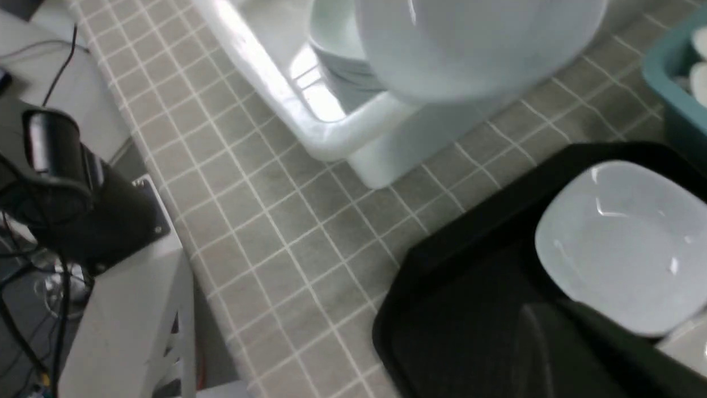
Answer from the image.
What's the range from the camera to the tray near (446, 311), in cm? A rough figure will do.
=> The estimated depth of the tray near (446, 311) from the camera is 43 cm.
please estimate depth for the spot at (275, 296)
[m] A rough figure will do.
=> The spot at (275, 296) lies at roughly 0.48 m from the camera.
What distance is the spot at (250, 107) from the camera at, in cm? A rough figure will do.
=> Measured from the camera, the spot at (250, 107) is 59 cm away.
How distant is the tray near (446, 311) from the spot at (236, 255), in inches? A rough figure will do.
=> Taking depth into account, the spot at (236, 255) and the tray near (446, 311) are 8 in apart.
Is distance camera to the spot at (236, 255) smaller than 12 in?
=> no
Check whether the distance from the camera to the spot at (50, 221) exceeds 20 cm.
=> yes
